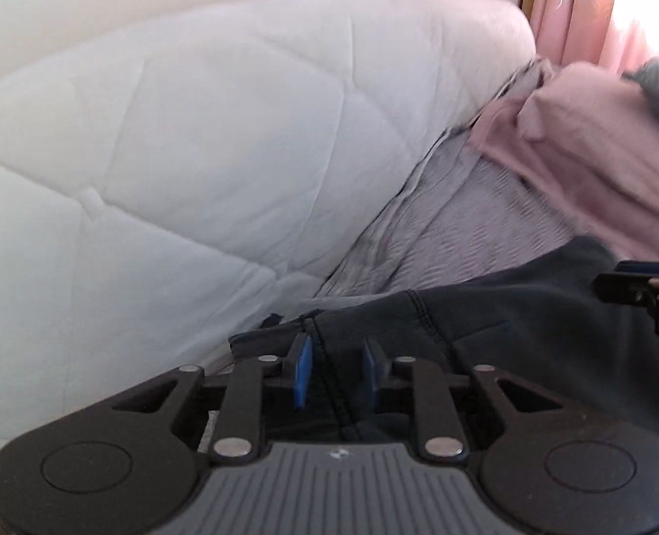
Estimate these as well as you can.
Operator: Which is closer to the camera if you compare the dark grey pants at pixel x=519, y=327 and the grey herringbone bedspread at pixel x=470, y=220?
(1) the grey herringbone bedspread (2) the dark grey pants
Robot: 2
Operator: Which is closer to the camera if you compare the surface at x=483, y=423 and the surface at x=464, y=250?
(1) the surface at x=483, y=423 (2) the surface at x=464, y=250
Robot: 1
Operator: Which is closer to the camera if you compare the surface at x=580, y=417 and the surface at x=372, y=108?
(1) the surface at x=580, y=417 (2) the surface at x=372, y=108
Robot: 1
